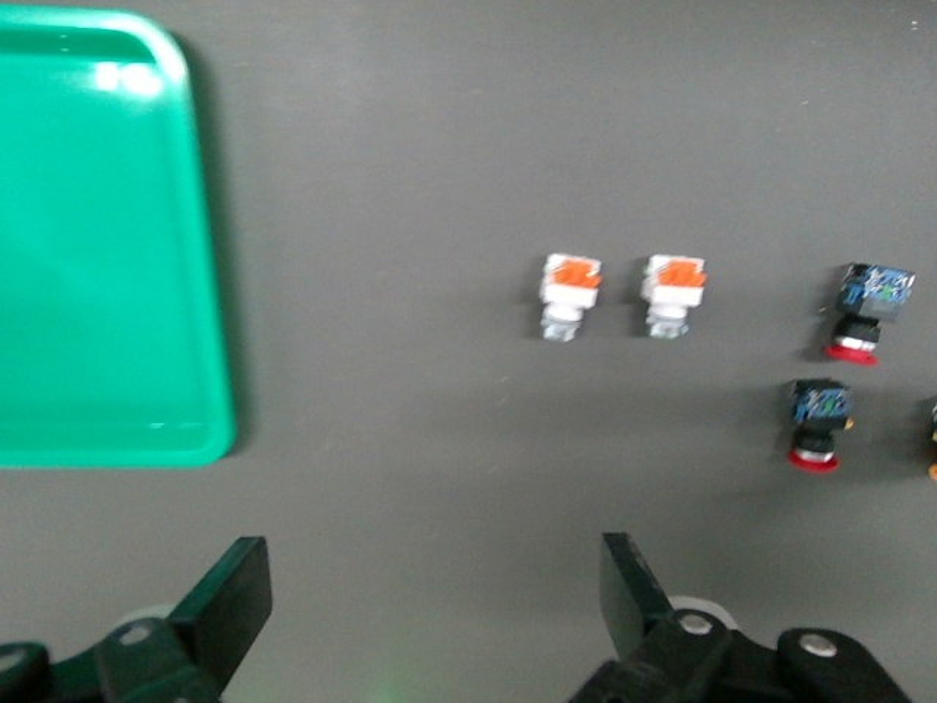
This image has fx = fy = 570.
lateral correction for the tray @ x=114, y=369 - Left.
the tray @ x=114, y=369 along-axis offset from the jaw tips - 305 mm.
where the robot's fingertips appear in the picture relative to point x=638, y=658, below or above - Above.
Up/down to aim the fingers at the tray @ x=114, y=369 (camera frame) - Up.
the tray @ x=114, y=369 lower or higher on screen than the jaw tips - Higher.
